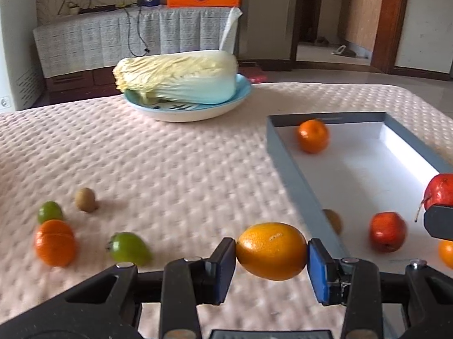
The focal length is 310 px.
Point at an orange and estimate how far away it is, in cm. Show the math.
Location: (271, 251)
Opposite edges: (271, 222), (271, 279)
Span in pixels = 279 − 222 = 57 px
Physical span ≈ 2.7 cm
Distance from the camera = focal length × physical span ÷ span in pixels = 310 × 2.7 ÷ 57 = 14.7 cm
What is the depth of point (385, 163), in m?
0.370
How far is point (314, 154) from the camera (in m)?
0.370
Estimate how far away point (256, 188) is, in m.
0.315
